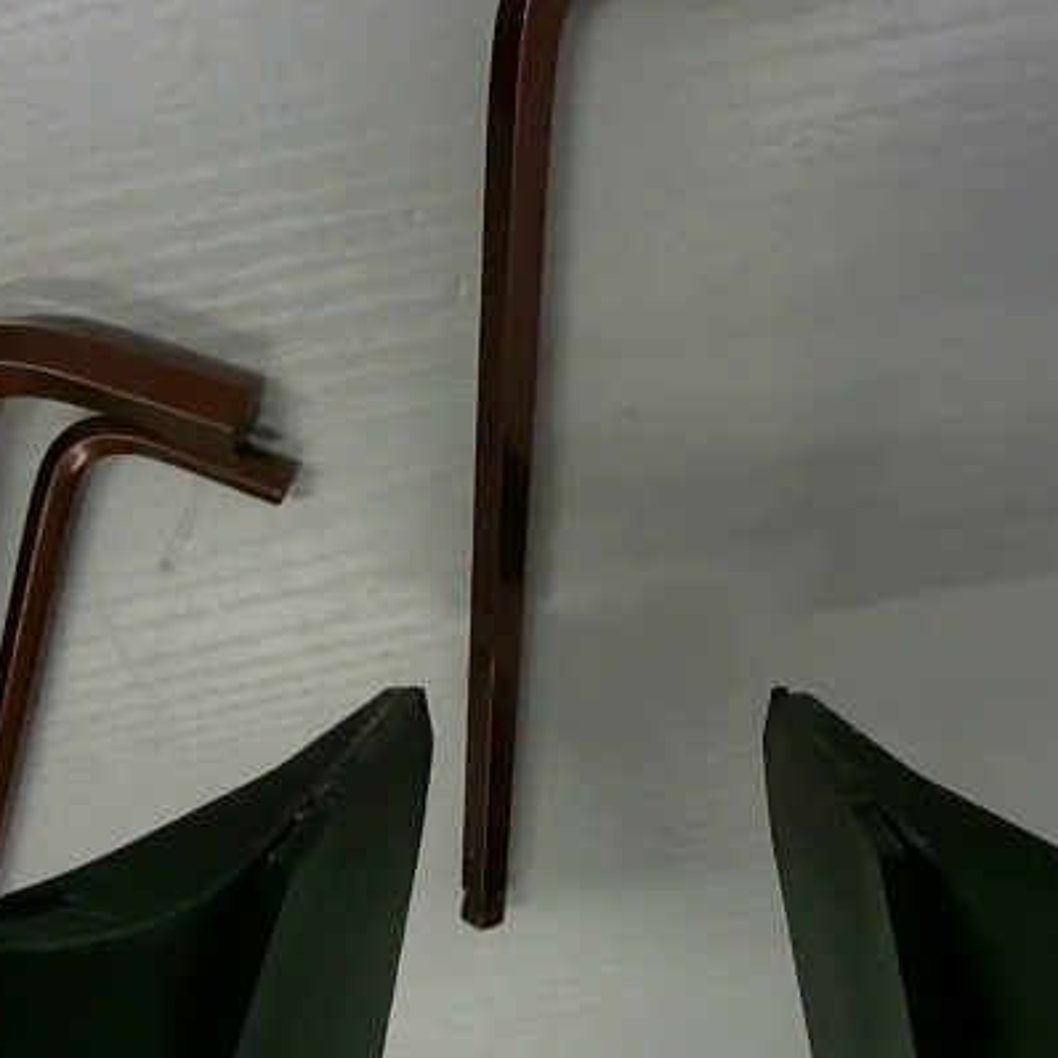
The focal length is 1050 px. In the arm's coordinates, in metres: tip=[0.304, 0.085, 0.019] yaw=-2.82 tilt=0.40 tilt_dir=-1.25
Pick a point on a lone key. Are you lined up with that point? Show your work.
Lone key: pixel (509, 413)
Going straight down, the gripper lands at: (593, 648)
Gap right in the picture ≈ -0.011 m
Gap up in the picture ≈ 0.040 m
Picture right, in the arm's axes = (cos(yaw), sin(yaw)) = (cos(-2.82), sin(-2.82)) = (-0.949, -0.316)
Picture up, in the arm's axes = (-sin(yaw), cos(yaw)) = (0.316, -0.949)
Move = gap right × picture right + gap up × picture up = -0.011 × (-0.949, -0.316) + 0.040 × (0.316, -0.949) = (0.023, -0.034) m
Goal = tip + move = (0.304, 0.085) + (0.023, -0.034) = (0.327, 0.051) m
Length of the move = √(0.023² + (-0.034)²) = 0.041 m
Lined up (within 0.02 m)? 0.041 ≥ 0.02, so no
